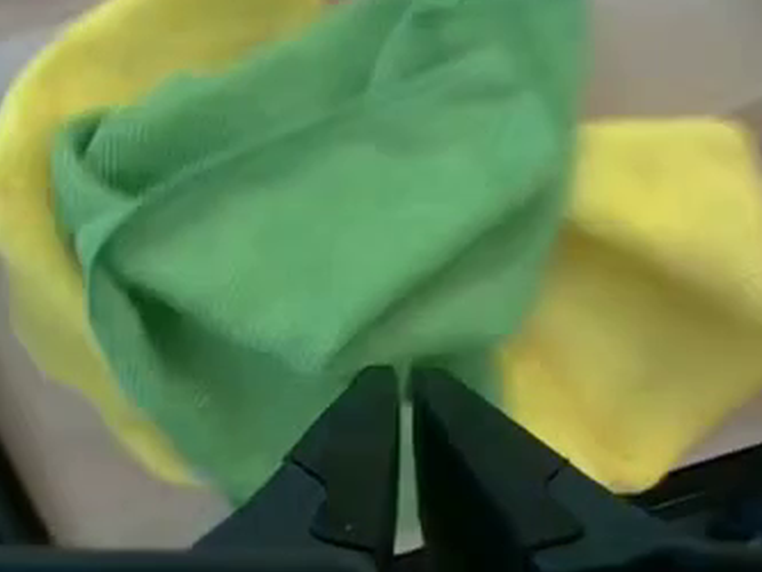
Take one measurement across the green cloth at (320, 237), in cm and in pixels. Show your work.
True size ≈ 15.3 cm
Opposite edges: (94, 332), (576, 131)
Size in pixels = √((576 - 94)² + (332 - 131)²) = 522 px
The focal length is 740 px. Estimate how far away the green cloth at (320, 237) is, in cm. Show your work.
Depth = focal length × true size / size in pixels = 740 × 15.3 / 522 = 21.7 cm
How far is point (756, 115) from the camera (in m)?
0.258
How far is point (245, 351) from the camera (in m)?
0.216
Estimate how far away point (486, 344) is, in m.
0.234
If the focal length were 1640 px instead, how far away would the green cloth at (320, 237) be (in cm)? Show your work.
Depth = focal length × true size / size in pixels = 1640 × 15.3 / 522 = 48.1 cm
